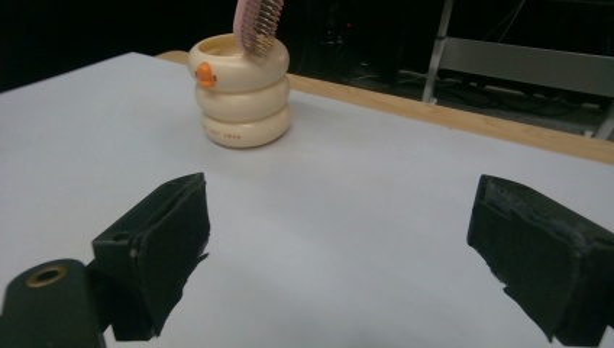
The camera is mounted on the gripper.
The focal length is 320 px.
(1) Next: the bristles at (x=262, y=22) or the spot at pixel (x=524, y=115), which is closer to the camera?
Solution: The bristles at (x=262, y=22) is nearer.
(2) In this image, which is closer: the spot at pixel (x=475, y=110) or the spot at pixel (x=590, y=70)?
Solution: The spot at pixel (x=590, y=70) sits closer.
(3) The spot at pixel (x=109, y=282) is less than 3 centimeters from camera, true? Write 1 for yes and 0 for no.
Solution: 0
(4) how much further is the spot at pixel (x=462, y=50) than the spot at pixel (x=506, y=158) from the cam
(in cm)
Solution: About 116.6 centimeters further away.
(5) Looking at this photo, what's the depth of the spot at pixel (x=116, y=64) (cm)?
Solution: About 56.5 centimeters from the camera.
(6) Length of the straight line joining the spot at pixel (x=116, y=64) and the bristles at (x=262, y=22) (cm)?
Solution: ~44.2 centimeters
